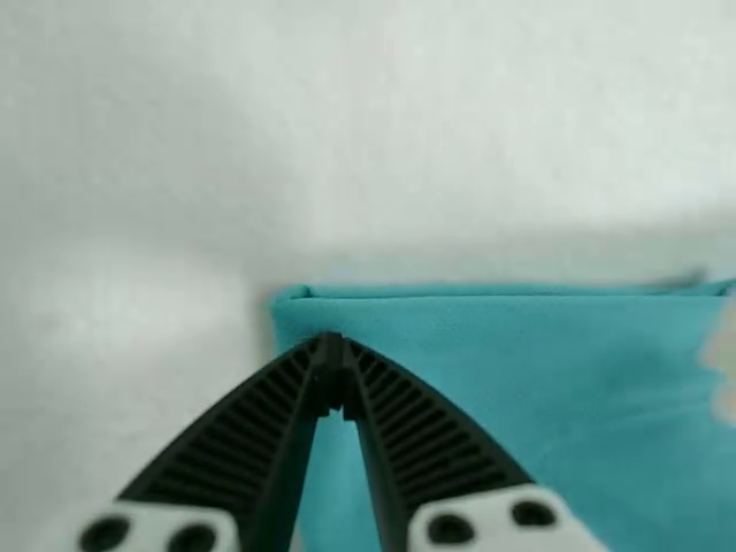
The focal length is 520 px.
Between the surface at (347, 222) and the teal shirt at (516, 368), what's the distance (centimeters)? 6.7 cm
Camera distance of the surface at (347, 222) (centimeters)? Roughly 14.7 cm.
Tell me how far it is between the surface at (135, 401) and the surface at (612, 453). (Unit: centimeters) Straight line: 15.1 cm.
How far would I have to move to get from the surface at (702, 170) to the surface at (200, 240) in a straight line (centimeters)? About 14.2 cm, straight-line.
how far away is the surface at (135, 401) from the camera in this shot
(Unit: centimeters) The depth is 16.0 cm.
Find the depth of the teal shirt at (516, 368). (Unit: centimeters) The camera is 15.7 cm from the teal shirt at (516, 368).
